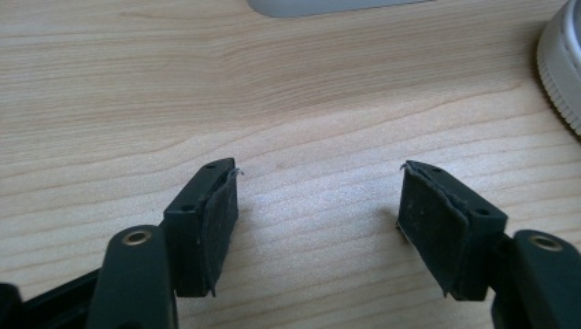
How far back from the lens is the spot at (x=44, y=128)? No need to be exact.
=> approx. 0.13m
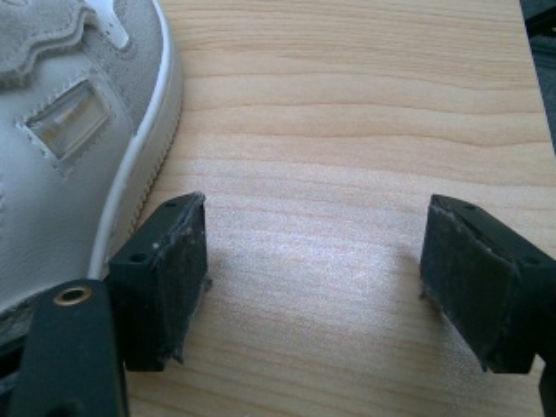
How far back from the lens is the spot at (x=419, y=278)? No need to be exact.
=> approx. 0.10m
